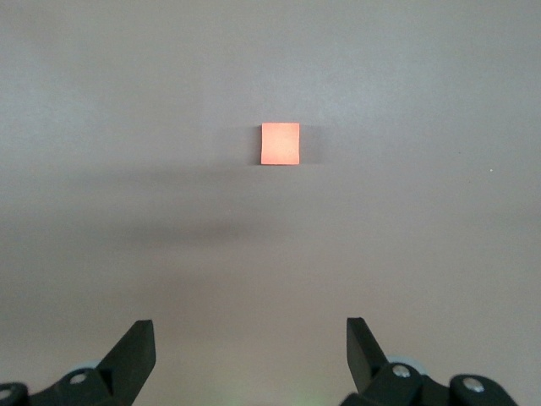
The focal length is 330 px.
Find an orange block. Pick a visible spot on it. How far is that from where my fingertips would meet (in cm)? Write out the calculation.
Where the fingertips would meet: pixel (251, 323), depth ≈ 16.4 cm
Orange block: pixel (281, 135), depth ≈ 51.6 cm
Forward = object depth − fingertip depth = 51.6 − 16.4 = 35.2 cm
Right of the fingertips ≈ 2.4 cm
Down from the fingertips ≈ -16.8 cm
Distance = √(forward² + right² + down²) = √(35.2² + 2.4² + (-16.8)²) = 39.1 cm
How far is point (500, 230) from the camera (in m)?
0.588
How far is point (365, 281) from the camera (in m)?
0.613
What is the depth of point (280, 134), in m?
0.516
